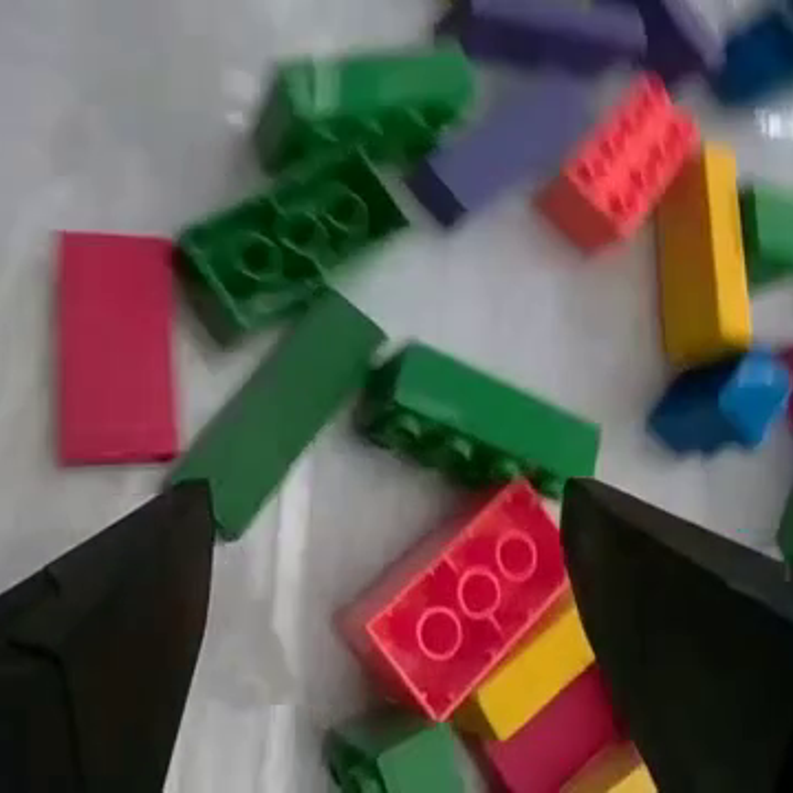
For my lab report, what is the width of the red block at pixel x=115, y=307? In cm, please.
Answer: 2.9cm
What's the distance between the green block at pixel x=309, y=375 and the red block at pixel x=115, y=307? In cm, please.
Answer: 5.6cm
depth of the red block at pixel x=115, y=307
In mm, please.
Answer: 188mm
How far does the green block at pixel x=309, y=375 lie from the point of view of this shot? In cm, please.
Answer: 20.1cm
